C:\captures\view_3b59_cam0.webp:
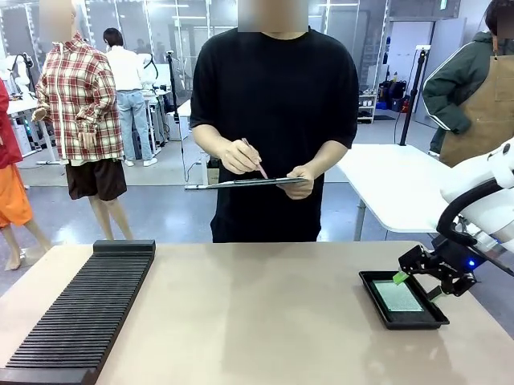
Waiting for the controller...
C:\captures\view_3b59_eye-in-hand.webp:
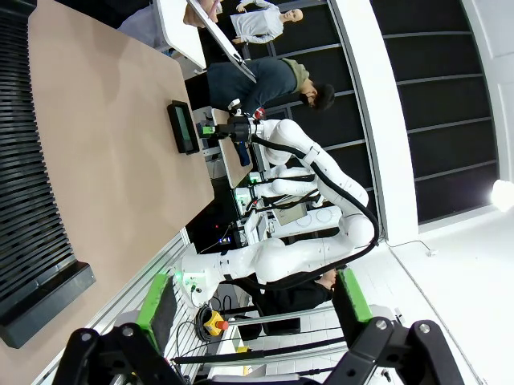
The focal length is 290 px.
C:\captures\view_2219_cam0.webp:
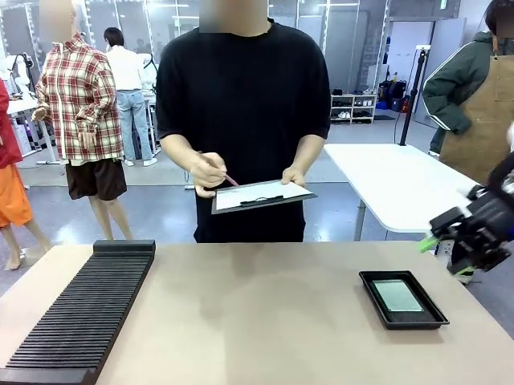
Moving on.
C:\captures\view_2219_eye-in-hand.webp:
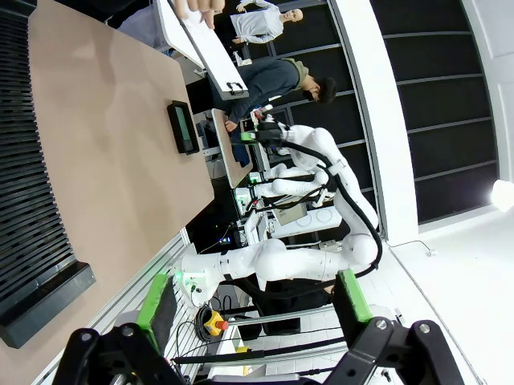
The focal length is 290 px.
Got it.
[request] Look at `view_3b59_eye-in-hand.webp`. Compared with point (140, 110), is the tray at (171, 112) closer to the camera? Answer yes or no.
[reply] no
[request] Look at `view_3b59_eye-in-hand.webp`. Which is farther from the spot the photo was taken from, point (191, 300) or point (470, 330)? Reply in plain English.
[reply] That's point (470, 330).
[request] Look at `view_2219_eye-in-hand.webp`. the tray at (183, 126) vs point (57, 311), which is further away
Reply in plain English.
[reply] The more distant is the tray at (183, 126).
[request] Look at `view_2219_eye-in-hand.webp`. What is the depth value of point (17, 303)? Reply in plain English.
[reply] The depth is 0.8 feet.
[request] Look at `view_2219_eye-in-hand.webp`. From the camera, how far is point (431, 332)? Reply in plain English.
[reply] It's roughly 0.3 feet from the lens.
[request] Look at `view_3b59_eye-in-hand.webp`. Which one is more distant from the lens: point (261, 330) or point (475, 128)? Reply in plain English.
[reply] Point (475, 128) is further.
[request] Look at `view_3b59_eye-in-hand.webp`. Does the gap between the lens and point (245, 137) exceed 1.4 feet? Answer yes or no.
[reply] yes
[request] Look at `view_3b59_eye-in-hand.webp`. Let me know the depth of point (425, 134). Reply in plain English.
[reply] Estimated at 14.3 feet.
